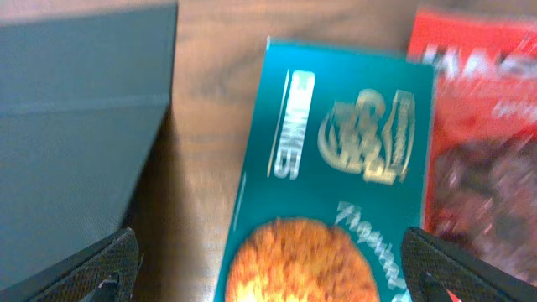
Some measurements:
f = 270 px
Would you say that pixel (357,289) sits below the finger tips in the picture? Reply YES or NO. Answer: YES
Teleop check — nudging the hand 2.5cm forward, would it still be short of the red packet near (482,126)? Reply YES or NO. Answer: YES
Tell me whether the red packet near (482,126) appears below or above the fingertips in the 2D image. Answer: above
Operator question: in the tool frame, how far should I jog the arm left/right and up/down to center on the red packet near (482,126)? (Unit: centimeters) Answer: right by 10.2cm, up by 2.8cm
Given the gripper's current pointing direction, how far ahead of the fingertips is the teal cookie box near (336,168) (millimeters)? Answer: 32mm
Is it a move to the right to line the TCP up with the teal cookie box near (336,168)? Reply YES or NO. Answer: YES
